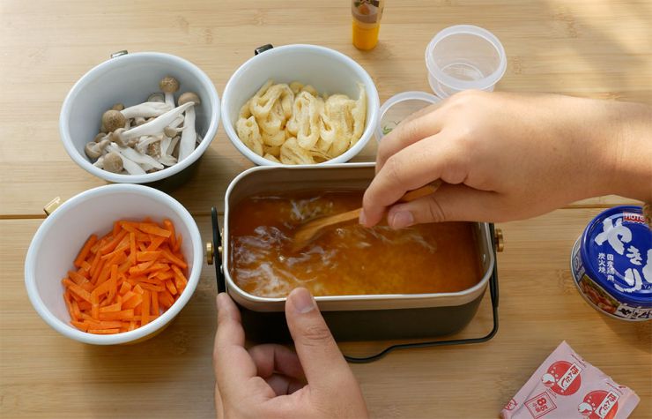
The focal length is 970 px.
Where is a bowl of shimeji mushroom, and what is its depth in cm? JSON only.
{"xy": [140, 119], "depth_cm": 68.4}
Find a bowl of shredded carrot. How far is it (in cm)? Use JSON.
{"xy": [113, 264], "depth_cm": 62.7}
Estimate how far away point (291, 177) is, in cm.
62.6
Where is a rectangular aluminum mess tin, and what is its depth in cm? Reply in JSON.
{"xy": [351, 306], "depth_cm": 57.7}
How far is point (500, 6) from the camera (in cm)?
78.2
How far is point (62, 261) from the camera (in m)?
0.629
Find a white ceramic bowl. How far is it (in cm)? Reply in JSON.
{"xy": [99, 221], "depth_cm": 64.3}
